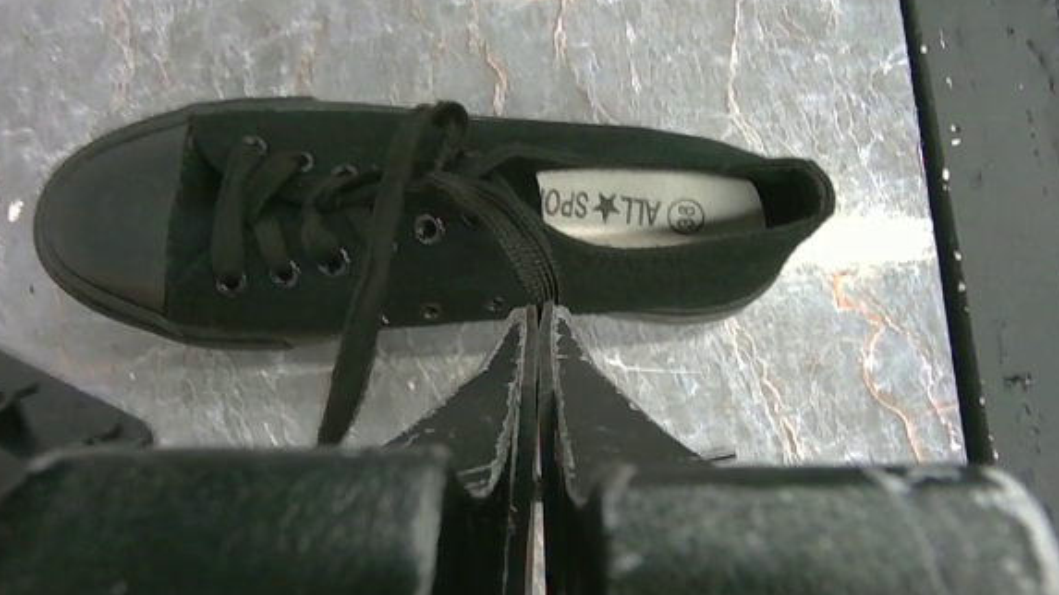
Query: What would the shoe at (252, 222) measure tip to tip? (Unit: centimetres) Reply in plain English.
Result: Lengthwise, the shoe at (252, 222) comes in at around 23.6 centimetres.
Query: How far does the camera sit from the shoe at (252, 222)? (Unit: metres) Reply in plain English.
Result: The shoe at (252, 222) has a depth from the camera of 0.223 metres.
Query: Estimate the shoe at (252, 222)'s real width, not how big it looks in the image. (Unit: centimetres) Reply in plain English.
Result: The shoe at (252, 222) measures 6.8 centimetres across.
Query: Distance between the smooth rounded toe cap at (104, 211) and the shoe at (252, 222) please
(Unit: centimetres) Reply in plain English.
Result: Going straight from the smooth rounded toe cap at (104, 211) to the shoe at (252, 222) covers 4.8 centimetres.
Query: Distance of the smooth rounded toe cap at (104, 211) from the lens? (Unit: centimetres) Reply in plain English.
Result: Seen from the camera, the smooth rounded toe cap at (104, 211) lies at a depth of 22.6 centimetres.
